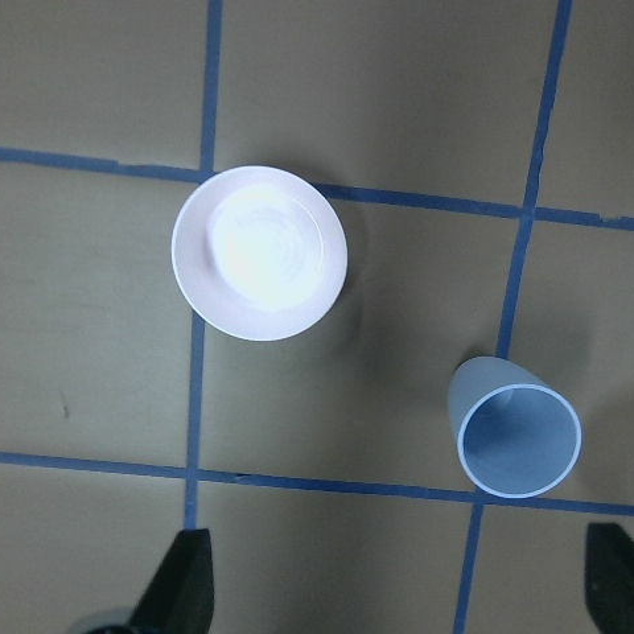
Q1. 20 centimeters forward along the gripper axis — would that still leave it short of the cup near column 518, row 429?
a) No b) Yes
A1. b)

Q2. What lateral offset separates the cup near column 518, row 429 from the gripper's fingertips?
a) 12 centimeters left b) 12 centimeters right
A2. b)

